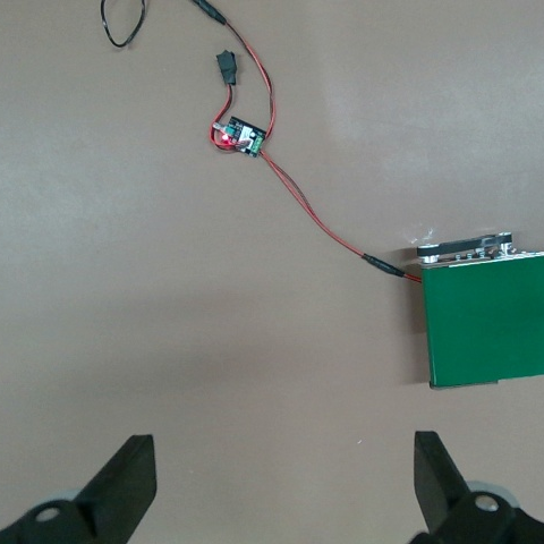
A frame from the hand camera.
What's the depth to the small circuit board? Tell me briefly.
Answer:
554 mm, roughly.
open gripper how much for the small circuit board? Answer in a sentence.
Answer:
I'd put it at 34 mm.
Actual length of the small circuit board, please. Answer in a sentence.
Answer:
It's 51 mm long.
